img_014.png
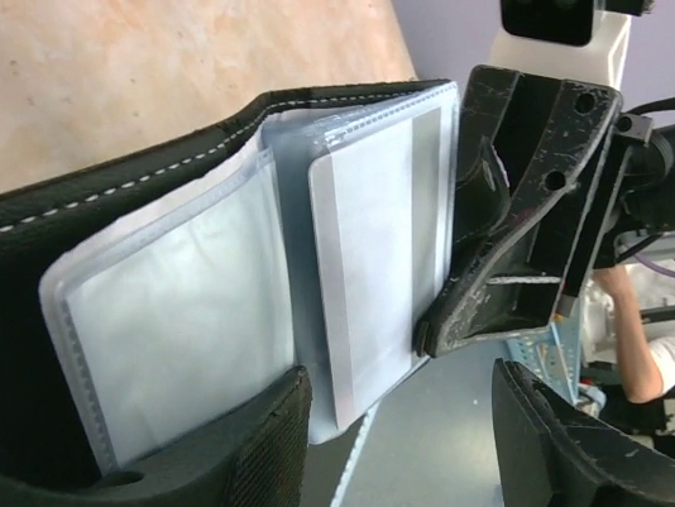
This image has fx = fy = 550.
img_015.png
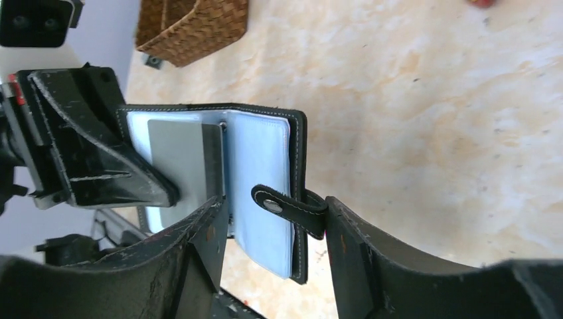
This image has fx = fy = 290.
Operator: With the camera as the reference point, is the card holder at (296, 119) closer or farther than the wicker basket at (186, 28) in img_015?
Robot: closer
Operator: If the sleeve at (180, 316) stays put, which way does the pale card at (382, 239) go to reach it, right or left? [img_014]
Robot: left
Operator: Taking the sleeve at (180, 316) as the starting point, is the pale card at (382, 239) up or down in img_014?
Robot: up
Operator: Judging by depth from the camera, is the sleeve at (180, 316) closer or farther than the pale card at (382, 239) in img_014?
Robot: closer
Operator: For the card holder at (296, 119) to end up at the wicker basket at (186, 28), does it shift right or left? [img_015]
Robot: left
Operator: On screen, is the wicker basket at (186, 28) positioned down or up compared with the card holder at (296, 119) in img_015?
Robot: up
